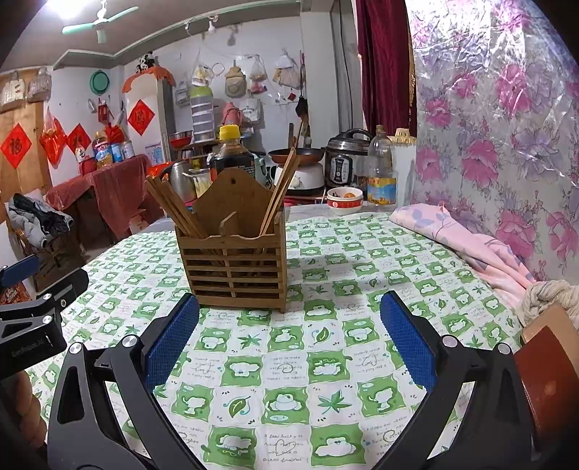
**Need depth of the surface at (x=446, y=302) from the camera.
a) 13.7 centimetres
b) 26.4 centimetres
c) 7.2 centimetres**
b) 26.4 centimetres

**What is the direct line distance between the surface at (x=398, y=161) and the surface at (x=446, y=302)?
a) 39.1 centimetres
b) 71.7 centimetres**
b) 71.7 centimetres

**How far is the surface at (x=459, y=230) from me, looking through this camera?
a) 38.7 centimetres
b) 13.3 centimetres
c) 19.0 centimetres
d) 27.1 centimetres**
a) 38.7 centimetres

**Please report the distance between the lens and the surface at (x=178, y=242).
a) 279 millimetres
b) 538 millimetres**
a) 279 millimetres

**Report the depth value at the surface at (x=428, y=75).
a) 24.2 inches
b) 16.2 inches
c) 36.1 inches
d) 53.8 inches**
b) 16.2 inches

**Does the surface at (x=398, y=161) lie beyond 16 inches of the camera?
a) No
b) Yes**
b) Yes

